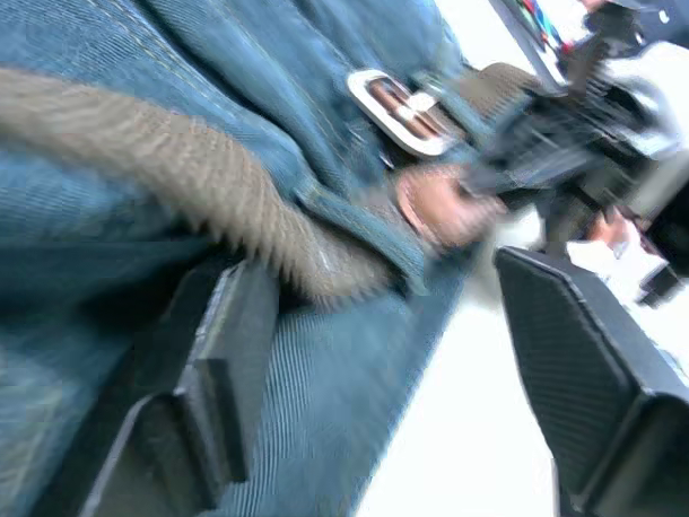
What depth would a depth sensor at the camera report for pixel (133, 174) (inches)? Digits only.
2.6
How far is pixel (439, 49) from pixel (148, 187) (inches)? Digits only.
10.5
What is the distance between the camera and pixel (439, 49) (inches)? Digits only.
11.2
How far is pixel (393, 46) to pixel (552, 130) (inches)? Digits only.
4.4
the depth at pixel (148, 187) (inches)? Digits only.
2.7
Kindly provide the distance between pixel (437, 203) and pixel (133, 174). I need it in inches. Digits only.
4.7
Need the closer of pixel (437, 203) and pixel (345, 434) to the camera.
pixel (345, 434)
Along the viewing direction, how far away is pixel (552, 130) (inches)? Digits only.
7.2
